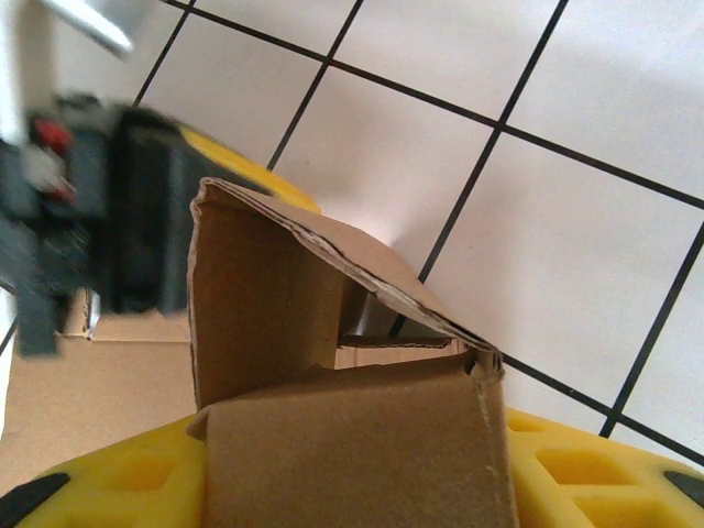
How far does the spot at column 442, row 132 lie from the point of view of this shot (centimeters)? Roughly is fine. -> It's about 22 cm away.
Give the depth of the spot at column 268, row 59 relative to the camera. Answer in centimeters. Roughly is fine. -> 25 cm from the camera.
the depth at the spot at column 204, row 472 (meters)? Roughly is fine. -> I'd estimate 0.06 m.
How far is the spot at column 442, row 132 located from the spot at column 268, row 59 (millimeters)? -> Estimated: 109 mm.
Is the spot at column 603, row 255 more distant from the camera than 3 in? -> Yes.
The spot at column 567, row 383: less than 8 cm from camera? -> No.
